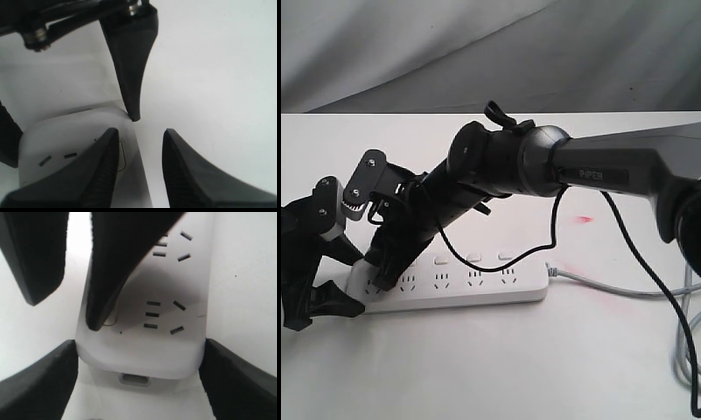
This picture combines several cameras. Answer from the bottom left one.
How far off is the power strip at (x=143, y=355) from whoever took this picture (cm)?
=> 10.6 centimetres
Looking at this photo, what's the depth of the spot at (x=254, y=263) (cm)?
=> 15.6 centimetres
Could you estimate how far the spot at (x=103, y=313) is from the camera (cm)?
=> 8.5 centimetres
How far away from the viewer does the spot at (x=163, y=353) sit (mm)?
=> 105 millimetres
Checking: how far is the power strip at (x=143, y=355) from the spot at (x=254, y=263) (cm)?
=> 11.1 centimetres
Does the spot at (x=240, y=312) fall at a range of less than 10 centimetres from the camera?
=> nope
